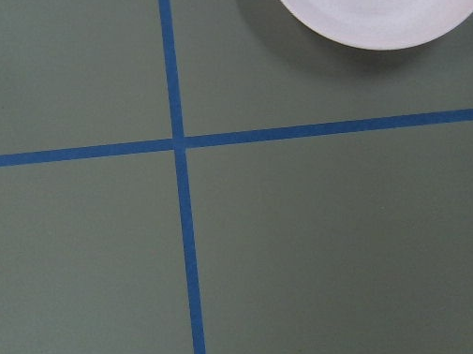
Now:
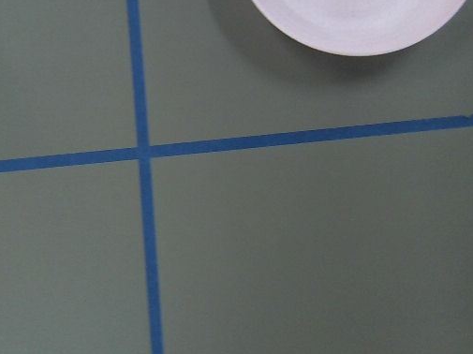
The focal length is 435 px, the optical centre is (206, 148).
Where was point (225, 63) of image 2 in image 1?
[255, 58]
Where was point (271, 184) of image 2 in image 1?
[299, 173]
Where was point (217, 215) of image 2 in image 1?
[249, 203]
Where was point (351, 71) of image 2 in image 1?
[375, 65]
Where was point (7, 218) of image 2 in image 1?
[51, 206]
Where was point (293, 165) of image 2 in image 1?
[321, 154]
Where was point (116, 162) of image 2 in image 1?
[153, 153]
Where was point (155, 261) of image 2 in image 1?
[189, 246]
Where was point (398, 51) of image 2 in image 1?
[420, 46]
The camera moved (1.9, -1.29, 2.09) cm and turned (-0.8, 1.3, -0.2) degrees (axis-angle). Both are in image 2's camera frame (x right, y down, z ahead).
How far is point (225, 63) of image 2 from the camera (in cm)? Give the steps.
Match in image 1: (255, 58)
Lens distortion: small
With the camera's turn undone = (255, 58) rotated by (0.8, -1.3, 0.2) degrees = (245, 52)
Shift in x = 245 − 225 = 20 px
Pixels from centre = 245 − 206 = 39 px
Depth = (focal length × move right − pixels from centre × move ahead) ÷ shift = (435 × 1.9 − 39 × 2.09) ÷ 20 = (826.5 − 81.51) ÷ 20 = 744.99 ÷ 20 = 37.2 cm
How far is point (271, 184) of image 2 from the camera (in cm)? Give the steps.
Match in image 1: (299, 173)
Lens distortion: small
With the camera's turn undone = (299, 173) rotated by (0.8, -1.3, 0.2) degrees = (289, 167)
Shift in x = 289 − 271 = 18 px
Pixels from centre = 289 − 206 = 83 px
Depth = (focal length × move right − pixels from centre × move ahead) ÷ shift = (435 × 1.9 − 83 × 2.09) ÷ 18 = (826.5 − 173.47) ÷ 18 = 653.03 ÷ 18 = 36.3 cm
